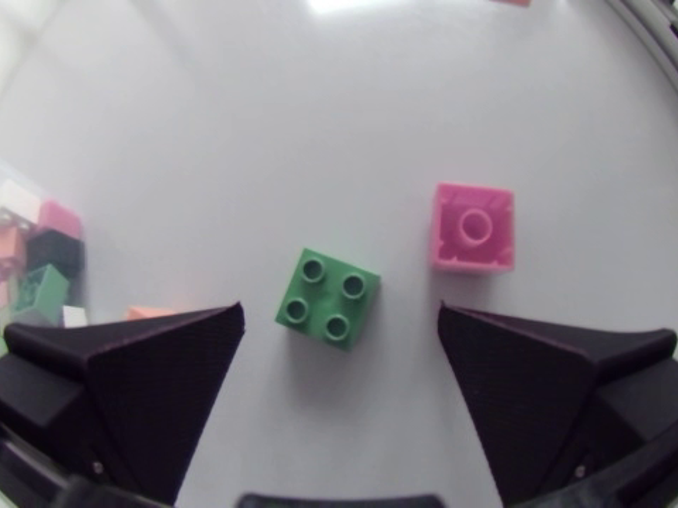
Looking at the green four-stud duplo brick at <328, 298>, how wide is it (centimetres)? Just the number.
3.0
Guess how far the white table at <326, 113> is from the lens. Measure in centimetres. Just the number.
15.9
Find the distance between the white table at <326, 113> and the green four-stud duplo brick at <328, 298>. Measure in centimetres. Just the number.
9.6
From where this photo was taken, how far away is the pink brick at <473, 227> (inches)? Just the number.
4.6
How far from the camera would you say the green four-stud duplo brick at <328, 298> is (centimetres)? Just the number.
11.6
